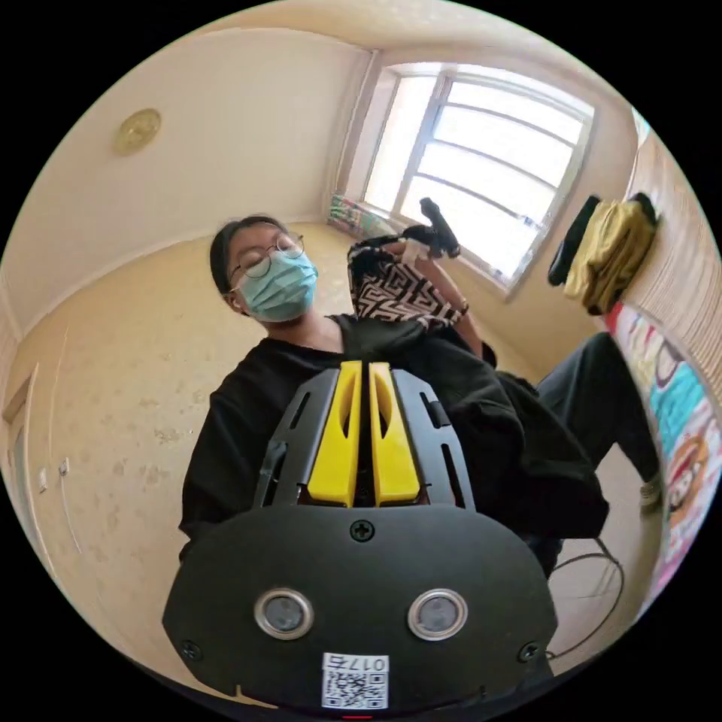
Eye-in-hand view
**Question:** If I drew a straight line from the surface at (508, 277) to the surface at (535, 301), how long would it be? Answer in a sentence.
**Answer:** The actual distance between the surface at (508, 277) and the surface at (535, 301) is close to 34 cm.

**Question:** Does the surface at (535, 301) fall at a range of less than 200 cm from the camera? (Y/N)
**Answer:** Y

**Question:** Guess how far the surface at (544, 334) is from the lens. Answer in a sentence.
**Answer:** The surface at (544, 334) has a depth from the camera of 133 cm.

**Question:** Could you check if the surface at (283, 544) is closer to the camera than 2 cm? (Y/N)
**Answer:** N

